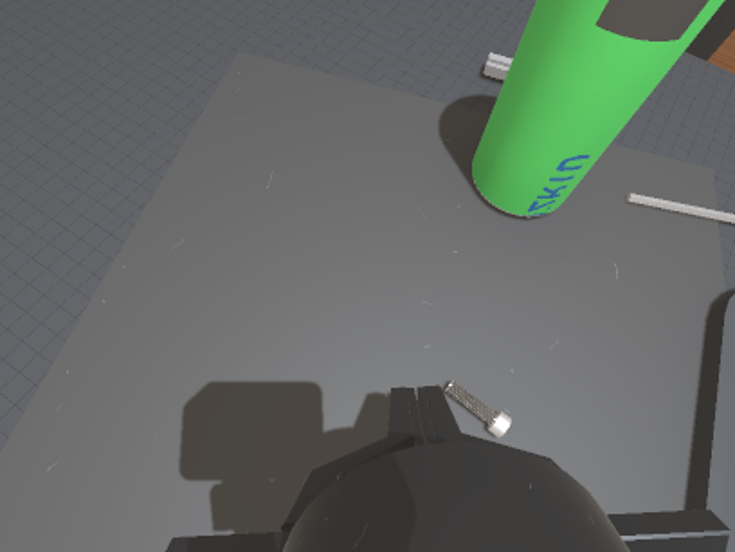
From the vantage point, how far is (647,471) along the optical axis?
166mm

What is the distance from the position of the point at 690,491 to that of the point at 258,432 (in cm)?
17.5

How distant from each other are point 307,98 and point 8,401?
0.658ft

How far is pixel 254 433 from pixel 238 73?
20.2 cm

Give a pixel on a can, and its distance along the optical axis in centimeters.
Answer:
(597, 56), 13.4 centimeters

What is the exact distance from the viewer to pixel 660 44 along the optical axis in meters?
0.13

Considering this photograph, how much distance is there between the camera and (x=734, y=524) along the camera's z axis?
15.6 centimetres

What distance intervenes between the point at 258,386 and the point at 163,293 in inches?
2.44

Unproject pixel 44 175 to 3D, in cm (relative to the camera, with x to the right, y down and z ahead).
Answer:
(-16.1, -5.0, 21.6)

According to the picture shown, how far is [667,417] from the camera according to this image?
17.6 centimetres

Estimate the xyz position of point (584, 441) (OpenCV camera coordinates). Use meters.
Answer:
(0.091, 0.069, 0.170)

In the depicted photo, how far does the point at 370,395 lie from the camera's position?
175 mm

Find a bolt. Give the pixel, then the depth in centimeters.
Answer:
(481, 410), 16.8 centimeters

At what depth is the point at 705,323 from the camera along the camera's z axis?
195 millimetres

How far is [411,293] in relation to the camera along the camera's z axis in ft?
0.64

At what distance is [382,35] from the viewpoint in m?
0.27
